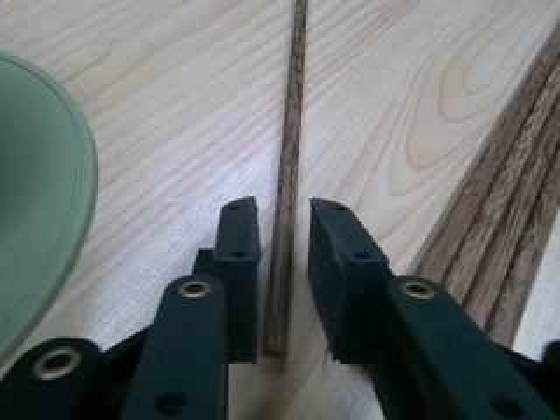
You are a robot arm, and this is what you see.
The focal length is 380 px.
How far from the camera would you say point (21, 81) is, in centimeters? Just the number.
13.6
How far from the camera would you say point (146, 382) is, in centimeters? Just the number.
4.9
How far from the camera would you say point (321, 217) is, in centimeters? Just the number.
8.9
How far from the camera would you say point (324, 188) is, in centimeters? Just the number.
12.8
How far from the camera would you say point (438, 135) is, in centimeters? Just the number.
14.7
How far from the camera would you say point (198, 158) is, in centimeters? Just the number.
13.0
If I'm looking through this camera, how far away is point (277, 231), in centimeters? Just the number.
10.1
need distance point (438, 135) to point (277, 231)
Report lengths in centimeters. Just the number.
8.2
